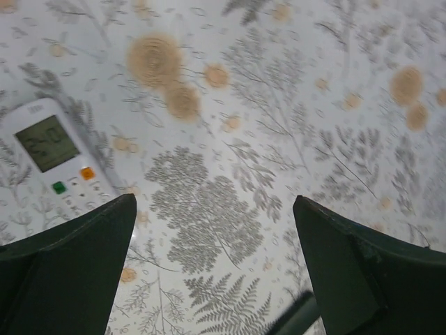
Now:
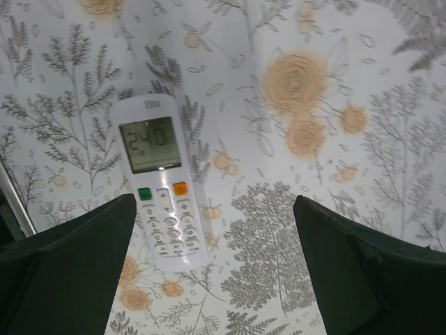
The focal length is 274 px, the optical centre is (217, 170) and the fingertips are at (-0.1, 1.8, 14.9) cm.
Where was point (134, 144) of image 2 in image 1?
[35, 148]
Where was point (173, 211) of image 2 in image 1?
[89, 195]
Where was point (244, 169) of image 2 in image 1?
[143, 144]
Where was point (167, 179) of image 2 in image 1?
[73, 169]
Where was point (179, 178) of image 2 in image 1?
[83, 165]
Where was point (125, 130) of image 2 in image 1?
[22, 138]
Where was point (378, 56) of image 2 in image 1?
[212, 20]
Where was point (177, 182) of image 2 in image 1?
[82, 168]
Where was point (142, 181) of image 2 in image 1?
[52, 177]
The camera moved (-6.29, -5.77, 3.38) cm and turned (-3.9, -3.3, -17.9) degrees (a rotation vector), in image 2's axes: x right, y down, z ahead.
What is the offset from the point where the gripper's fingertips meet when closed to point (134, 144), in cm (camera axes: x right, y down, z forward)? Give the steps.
In image 1: (35, 148)
Lens distortion: small
With the camera's turn undone = (35, 148) rotated by (3.9, 3.3, 17.9) degrees = (72, 79)
Parallax in y = 79 - 144 = -65 px
Pixels from centre = 79 - 170 = -91 px
Depth = (focal length * move down - pixels from centre * move ahead) / parallax = (274 * (-5.77) - (-91) * 3.38) / (-65) = (-1580.98 - (-307.58)) / (-65) = -1273.4 / (-65) = 19.6 cm
Right of the camera = (x - centre x) * depth / focal length = (134 - 217) * 19.6 / 274 = -5.9 cm
Down from the camera = (y - centre y) * depth / focal length = (144 - 170) * 19.6 / 274 = -1.9 cm
From the fingertips = (right, down, depth) - fingertips = (-5.9, -1.9, 19.6) - (-0.1, 1.8, 14.9) = (-5.8, -3.7, 4.7) cm
If I closed now, would that point be between the fingertips? no
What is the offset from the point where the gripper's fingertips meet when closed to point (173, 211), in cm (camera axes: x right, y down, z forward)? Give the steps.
In image 1: (89, 195)
Lens distortion: small
With the camera's turn undone = (89, 195) rotated by (3.9, 3.3, 17.9) degrees = (109, 139)
Parallax in y = 139 - 211 = -72 px
Pixels from centre = 139 - 170 = -31 px
Depth = (focal length * move down - pixels from centre * move ahead) / parallax = (274 * (-5.77) - (-31) * 3.38) / (-72) = (-1580.98 - (-104.78)) / (-72) = -1476.2 / (-72) = 20.5 cm
Right of the camera = (x - centre x) * depth / focal length = (173 - 217) * 20.5 / 274 = -3.3 cm
Down from the camera = (y - centre y) * depth / focal length = (211 - 170) * 20.5 / 274 = 3.1 cm
From the fingertips = (right, down, depth) - fingertips = (-3.3, 3.1, 20.5) - (-0.1, 1.8, 14.9) = (-3.2, 1.3, 5.6) cm
If I closed now, would that point be between the fingertips? no
